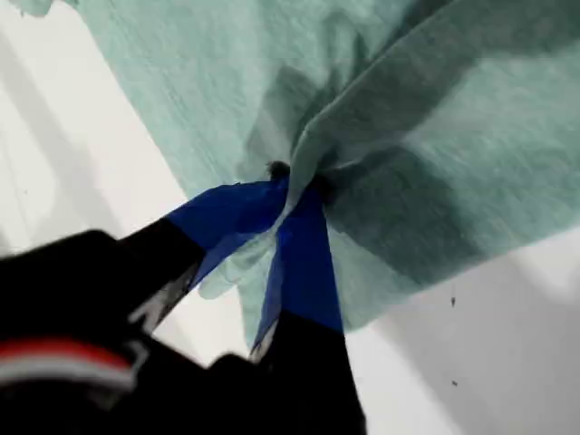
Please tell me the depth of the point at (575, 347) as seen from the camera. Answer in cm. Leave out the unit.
12.3
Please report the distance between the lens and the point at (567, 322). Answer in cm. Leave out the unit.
12.2
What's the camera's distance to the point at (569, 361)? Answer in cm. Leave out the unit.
12.5
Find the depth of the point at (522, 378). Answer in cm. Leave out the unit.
13.4
